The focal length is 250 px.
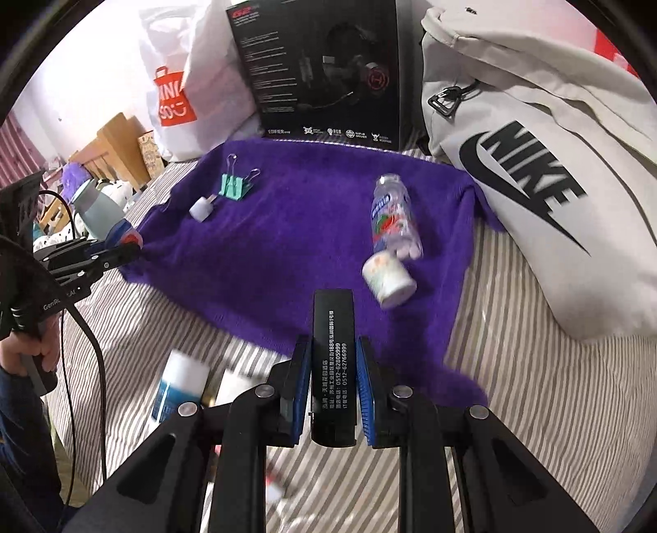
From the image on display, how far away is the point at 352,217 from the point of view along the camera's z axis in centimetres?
23.2

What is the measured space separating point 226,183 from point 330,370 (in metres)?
0.261

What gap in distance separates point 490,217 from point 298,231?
0.606 feet

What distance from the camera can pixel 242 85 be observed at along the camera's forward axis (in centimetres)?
26.3

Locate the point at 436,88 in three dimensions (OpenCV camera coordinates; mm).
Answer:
(109, -203, 195)

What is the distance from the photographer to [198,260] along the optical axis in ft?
0.774

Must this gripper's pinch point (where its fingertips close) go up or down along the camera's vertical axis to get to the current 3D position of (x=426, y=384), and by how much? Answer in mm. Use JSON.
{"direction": "down", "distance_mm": 20}

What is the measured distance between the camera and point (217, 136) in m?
0.313

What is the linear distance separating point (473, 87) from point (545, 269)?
0.588 ft

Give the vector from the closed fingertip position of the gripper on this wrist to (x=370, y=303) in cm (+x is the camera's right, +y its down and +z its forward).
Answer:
(2.6, -1.9, 5.9)

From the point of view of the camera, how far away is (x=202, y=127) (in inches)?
11.28

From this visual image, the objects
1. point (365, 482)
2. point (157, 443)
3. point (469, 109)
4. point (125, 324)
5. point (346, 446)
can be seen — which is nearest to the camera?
point (157, 443)

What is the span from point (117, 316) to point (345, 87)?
0.390 m

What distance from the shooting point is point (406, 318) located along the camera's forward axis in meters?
0.178

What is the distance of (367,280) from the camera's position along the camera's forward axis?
18.1 cm

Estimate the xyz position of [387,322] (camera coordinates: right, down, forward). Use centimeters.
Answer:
(3.9, 3.1, 17.9)

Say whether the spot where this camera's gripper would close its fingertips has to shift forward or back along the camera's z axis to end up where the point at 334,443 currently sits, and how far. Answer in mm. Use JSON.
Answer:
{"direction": "back", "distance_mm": 34}

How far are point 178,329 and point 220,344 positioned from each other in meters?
0.055

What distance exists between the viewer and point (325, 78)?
228 millimetres

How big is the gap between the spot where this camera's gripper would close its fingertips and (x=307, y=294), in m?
0.078

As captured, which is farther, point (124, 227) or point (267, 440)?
point (124, 227)

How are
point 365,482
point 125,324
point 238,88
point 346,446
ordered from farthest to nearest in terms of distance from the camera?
1. point 238,88
2. point 125,324
3. point 365,482
4. point 346,446

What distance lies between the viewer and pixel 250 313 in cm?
19.8

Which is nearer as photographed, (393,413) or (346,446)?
(393,413)

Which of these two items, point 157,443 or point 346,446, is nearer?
point 157,443

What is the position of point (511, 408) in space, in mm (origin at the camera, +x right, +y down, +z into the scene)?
(130, 95, 134)
